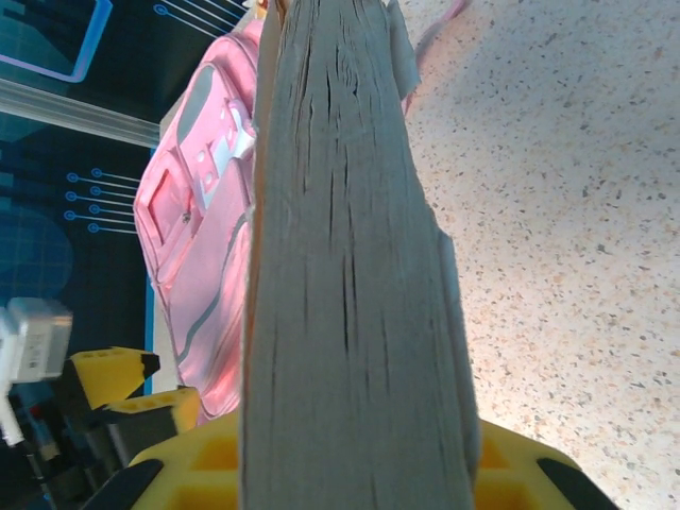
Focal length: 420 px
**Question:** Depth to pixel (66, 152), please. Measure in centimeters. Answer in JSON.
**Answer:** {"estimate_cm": 76.8}

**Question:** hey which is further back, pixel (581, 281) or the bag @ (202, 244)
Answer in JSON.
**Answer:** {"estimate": "bag @ (202, 244)"}

